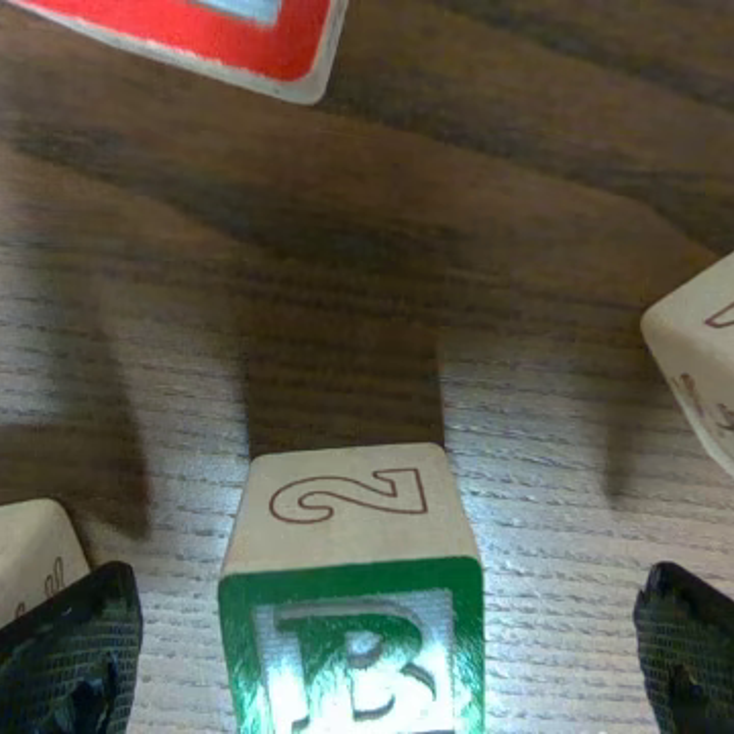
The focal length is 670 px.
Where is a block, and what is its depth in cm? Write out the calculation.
Pixel: (353, 571)
Edges: (219, 589), (482, 589)
Apparent span = 482 - 219 = 263 px
True span ≈ 3.0 cm
Depth = focal length * true span / apparent span = 670 * 3.0 / 263 = 7.6 cm
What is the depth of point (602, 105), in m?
0.089
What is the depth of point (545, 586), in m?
0.113
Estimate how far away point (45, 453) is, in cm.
9.9
